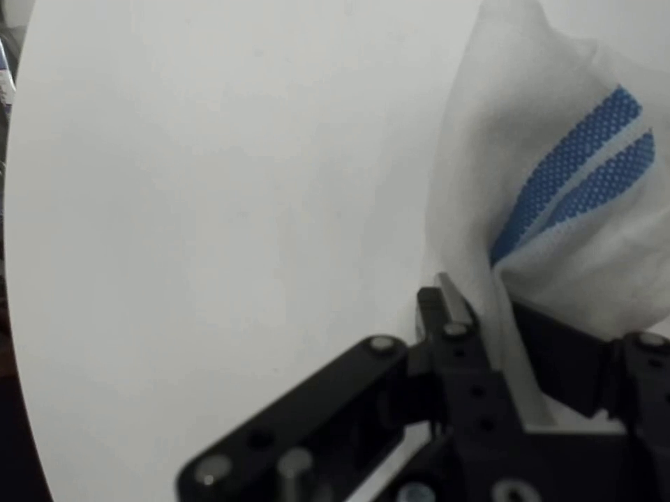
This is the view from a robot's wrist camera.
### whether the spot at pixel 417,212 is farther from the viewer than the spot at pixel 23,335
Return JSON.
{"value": false}

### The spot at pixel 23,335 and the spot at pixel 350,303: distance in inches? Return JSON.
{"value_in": 15.3}

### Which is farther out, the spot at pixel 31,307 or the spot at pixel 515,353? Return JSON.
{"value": "spot at pixel 31,307"}

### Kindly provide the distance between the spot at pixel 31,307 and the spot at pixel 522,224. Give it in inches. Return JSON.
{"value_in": 19.3}

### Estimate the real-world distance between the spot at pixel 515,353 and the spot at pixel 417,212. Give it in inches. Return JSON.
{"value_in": 5.2}

